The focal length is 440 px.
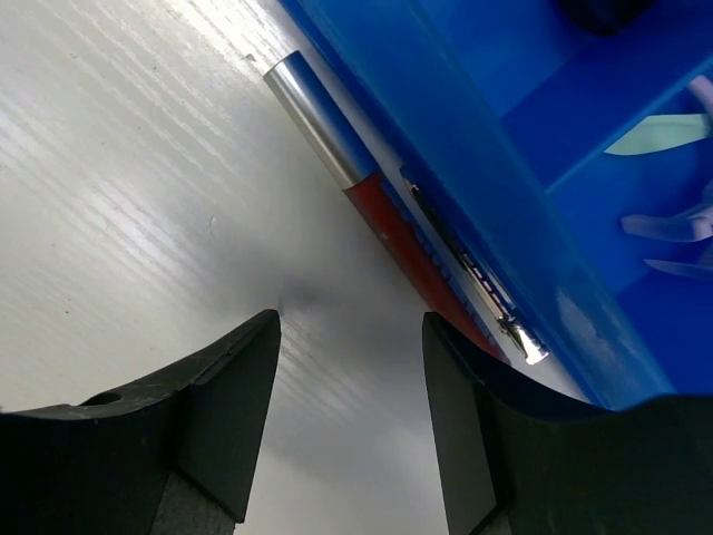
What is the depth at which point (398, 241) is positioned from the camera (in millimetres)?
145

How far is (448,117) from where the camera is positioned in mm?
90

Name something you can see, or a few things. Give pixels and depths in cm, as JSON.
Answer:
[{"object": "blue tray", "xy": [490, 156], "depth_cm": 9.4}]

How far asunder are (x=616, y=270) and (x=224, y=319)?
0.143 metres

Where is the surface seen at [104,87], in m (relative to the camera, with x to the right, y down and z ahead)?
(-0.075, -0.050, 0.123)

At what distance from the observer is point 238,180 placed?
5.40 inches

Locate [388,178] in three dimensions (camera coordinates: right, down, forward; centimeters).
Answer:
(0.7, -2.8, 14.2)

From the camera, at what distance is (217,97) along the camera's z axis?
12.8 cm

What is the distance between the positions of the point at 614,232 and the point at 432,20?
0.095 meters

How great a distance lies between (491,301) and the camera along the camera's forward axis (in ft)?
0.528

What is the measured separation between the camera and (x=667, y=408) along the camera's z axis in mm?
34

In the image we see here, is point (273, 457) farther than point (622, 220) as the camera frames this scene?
Yes

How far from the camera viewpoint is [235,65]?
0.126 m

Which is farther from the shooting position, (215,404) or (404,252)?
(404,252)

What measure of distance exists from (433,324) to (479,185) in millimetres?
48

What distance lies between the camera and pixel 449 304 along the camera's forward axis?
155 mm

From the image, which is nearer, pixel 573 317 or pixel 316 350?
pixel 573 317
